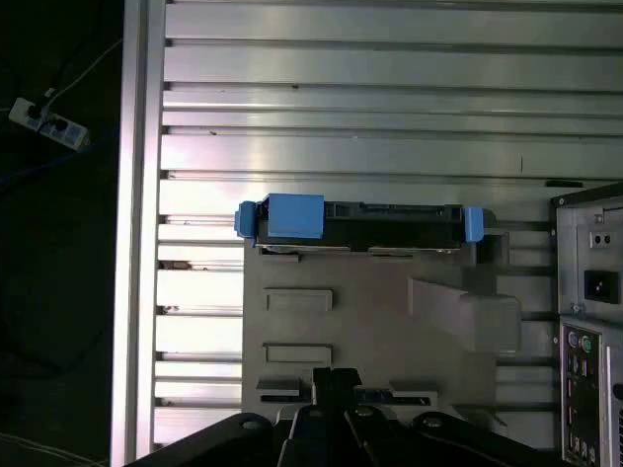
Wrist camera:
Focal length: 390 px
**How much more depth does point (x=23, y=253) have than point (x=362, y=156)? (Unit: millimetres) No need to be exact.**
805

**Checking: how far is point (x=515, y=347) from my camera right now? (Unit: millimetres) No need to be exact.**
198

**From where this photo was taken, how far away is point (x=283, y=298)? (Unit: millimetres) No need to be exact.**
325

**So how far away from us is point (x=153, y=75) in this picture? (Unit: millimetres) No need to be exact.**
347

